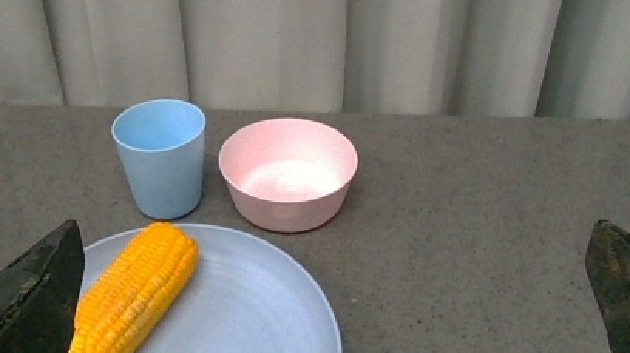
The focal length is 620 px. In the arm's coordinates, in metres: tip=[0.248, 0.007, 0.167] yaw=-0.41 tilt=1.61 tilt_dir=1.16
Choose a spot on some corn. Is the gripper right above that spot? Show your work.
Corn: at (124, 315)
Spot straight below the gripper: below the image
Gap right in the image ≈ -0.108 m
Gap up in the image ≈ 0.197 m
Image right, in the arm's axes = (cos(yaw), sin(yaw)) = (cos(-0.41), sin(-0.41)) = (0.917, -0.399)
Image up, in the arm's axes = (-sin(yaw), cos(yaw)) = (0.399, 0.917)
Move = gap right · image right + gap up · image up = -0.108 · (0.917, -0.399) + 0.197 · (0.399, 0.917) = (-0.020, 0.224) m
Target = tip + move = (0.248, 0.007) + (-0.020, 0.224) = (0.228, 0.231) m
Length of the move = √((-0.020)² + 0.224²) = 0.225 m
Lined up (within 0.02 m)? 0.225 ≥ 0.02, so no
